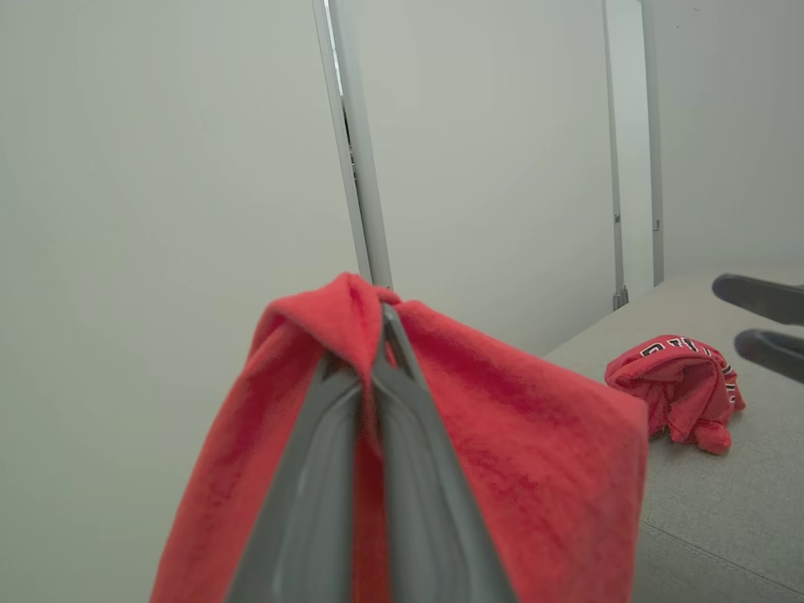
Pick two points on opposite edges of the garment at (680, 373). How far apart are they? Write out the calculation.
True size ~ 10.5 cm
Edge pixels: (662, 429), (691, 340)
Size in pixels = sqrt((691 - 662)**2 + (429 - 340)**2) = 94 px
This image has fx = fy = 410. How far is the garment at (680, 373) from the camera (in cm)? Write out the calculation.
Distance from the camera = focal length * true size / size in pixels = 410 * 10.5 / 94 = 45.8 cm
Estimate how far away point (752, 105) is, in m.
1.057
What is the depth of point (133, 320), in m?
0.549
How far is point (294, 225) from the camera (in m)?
0.691
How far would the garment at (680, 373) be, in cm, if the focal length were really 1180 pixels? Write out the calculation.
Distance from the camera = focal length * true size / size in pixels = 1180 * 10.5 / 94 = 131.8 cm
